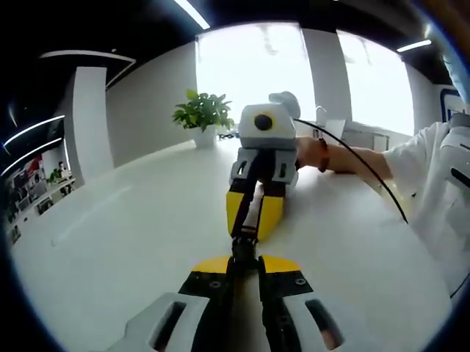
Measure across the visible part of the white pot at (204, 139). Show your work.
Actual span: about 13.0 cm
Edge pixels: (193, 139), (215, 135)
Span in pixels = sqrt((215 - 193)^2 + (139 - 135)^2) = 22 px
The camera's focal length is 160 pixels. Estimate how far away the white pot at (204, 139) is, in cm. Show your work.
Depth = focal length * actual span / span in pixels = 160 * 13.0 / 22 = 94.5 cm
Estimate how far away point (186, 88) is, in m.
2.05
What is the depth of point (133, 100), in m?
2.19
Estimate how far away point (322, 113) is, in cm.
181.4
